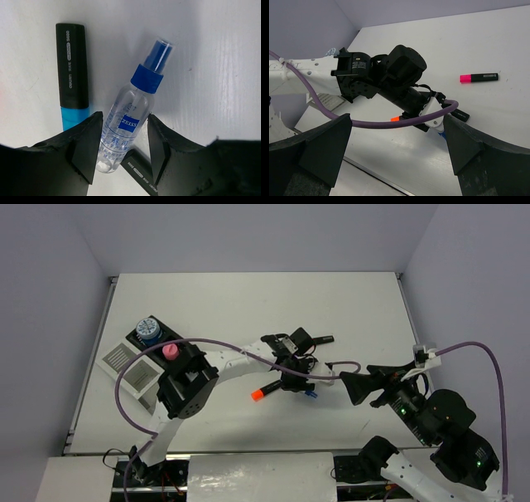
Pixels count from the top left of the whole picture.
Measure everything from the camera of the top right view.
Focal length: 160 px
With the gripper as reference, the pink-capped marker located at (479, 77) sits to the right.
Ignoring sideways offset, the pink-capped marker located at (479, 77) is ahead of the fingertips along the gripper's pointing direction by 26.8 cm.
